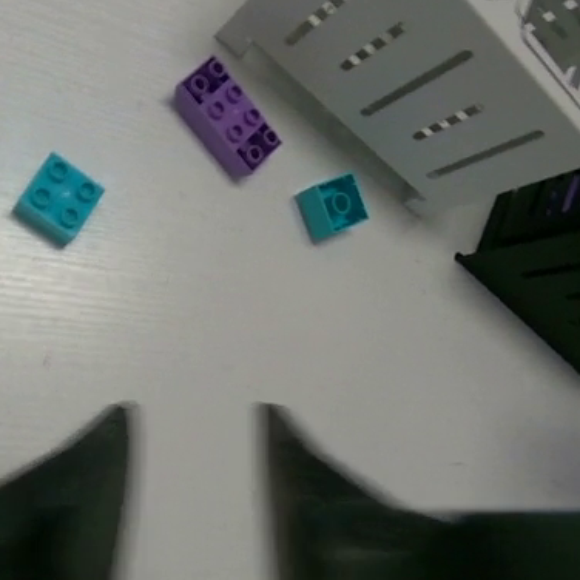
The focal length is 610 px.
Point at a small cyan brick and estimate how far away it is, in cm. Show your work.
Location: (329, 207)
Opposite edges: (303, 219), (359, 197)
Size in the image = √((359 − 303)² + (219 − 197)²) = 60 px
Actual size ≈ 3.9 cm
Distance = focal length × actual size / size in the image = 610 × 3.9 / 60 = 39.6 cm
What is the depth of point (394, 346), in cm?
41.4
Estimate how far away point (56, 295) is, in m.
0.310
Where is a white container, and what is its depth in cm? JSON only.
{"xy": [445, 65], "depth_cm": 30.8}
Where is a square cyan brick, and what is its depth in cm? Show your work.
Location: (59, 198)
Opposite edges: (38, 230), (80, 171)
Size in the image = √((80 − 38)² + (230 − 171)²) = 72 px
Actual size ≈ 3.6 cm
Distance = focal length × actual size / size in the image = 610 × 3.6 / 72 = 30.5 cm
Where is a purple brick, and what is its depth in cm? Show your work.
Location: (229, 116)
Opposite edges: (189, 75), (261, 164)
Size in the image = √((261 − 189)² + (164 − 75)²) = 114 px
Actual size ≈ 6.2 cm
Distance = focal length × actual size / size in the image = 610 × 6.2 / 114 = 33.2 cm
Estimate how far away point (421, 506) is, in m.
0.419
